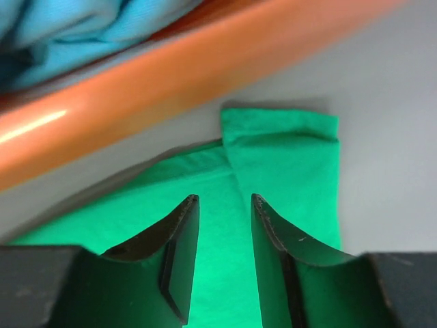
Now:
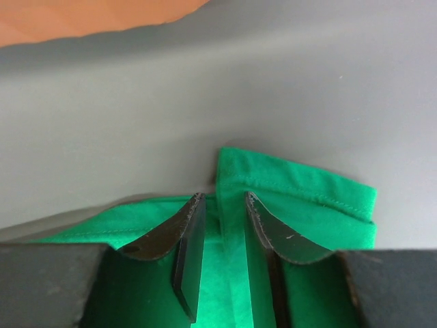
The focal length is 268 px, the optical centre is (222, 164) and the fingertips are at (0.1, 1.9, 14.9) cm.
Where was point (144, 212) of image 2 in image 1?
[176, 163]
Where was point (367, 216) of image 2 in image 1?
[333, 136]
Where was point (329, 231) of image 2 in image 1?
[306, 152]
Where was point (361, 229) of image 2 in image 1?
[329, 147]
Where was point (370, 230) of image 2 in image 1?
[336, 146]
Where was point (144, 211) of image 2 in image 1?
[176, 162]
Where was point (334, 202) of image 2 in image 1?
[308, 131]
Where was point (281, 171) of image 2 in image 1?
[268, 120]
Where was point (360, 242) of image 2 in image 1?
[329, 156]
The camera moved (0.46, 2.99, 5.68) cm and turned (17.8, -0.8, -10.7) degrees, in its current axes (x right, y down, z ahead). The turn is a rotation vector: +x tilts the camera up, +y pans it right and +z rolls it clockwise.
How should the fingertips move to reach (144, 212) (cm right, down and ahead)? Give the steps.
Match in image 1: (176, 163)
Lens distortion: small
Corrected for the turn = (176, 163) rotated by (-17.8, 0.8, 10.7) degrees = (171, 240)
Shift in y = 240 - 212 = 28 px
Pixels from centre = 240 - 164 = 76 px
Depth = (focal length × move down - pixels from centre × move ahead) / shift = (268 × 2.99 - 76 × 5.68) / 28 = (801.32 - 431.68) / 28 = 369.64 / 28 = 13.2 cm
Right of the camera = (x - centre x) × depth / focal length = (144 - 222) × 13.2 / 268 = -3.8 cm
Down from the camera = (y - centre y) × depth / focal length = (212 - 164) × 13.2 / 268 = 2.4 cm
From the fingertips = (right, down, depth) - fingertips = (-3.8, 2.4, 13.2) - (0.1, 1.9, 14.9) = (-3.9, 0.5, -1.7) cm
Is that point where the fingertips would close? maybe
